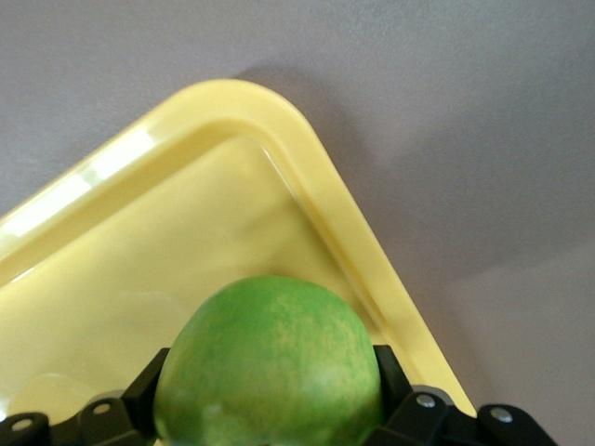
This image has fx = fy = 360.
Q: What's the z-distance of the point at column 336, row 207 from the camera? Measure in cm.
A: I'd say 13.6 cm.
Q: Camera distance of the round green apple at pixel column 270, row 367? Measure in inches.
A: It's about 4.2 in away.
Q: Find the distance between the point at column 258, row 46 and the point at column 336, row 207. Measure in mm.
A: Estimated: 74 mm.
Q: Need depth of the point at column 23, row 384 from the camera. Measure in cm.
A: I'd estimate 20.6 cm.
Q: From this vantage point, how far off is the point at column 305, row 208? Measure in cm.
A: Its depth is about 16.1 cm.
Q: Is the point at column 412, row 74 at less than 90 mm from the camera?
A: no
